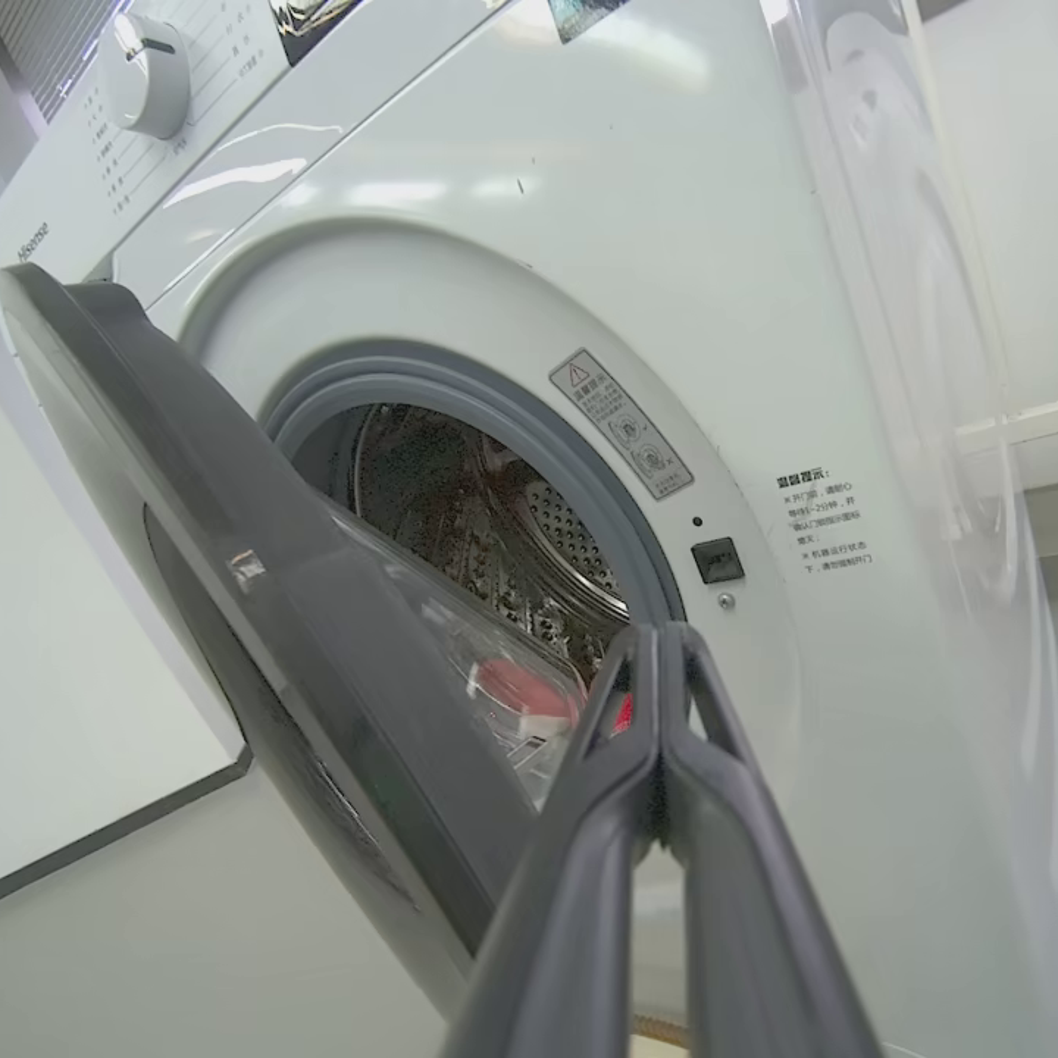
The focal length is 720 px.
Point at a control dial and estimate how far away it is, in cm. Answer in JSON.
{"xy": [147, 74], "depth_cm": 29.6}
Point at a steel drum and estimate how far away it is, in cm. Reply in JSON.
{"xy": [485, 516], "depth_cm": 75.3}
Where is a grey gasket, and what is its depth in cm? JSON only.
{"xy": [457, 387], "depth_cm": 38.3}
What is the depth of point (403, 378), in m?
0.395
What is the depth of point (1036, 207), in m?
0.973
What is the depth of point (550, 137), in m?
0.286
